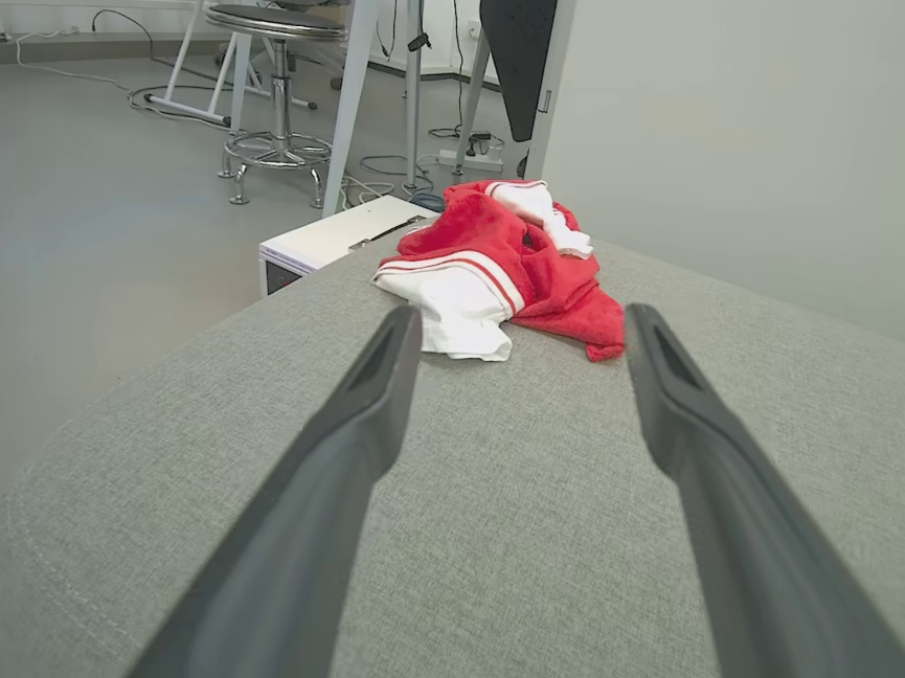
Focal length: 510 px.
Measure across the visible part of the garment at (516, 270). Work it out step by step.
Actual span ≈ 17.5 cm
Endpoints: (377, 270), (596, 270)
Apparent span = 596 - 377 = 219 px
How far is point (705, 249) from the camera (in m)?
0.760
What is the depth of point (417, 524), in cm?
24.2
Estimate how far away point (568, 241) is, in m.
0.430
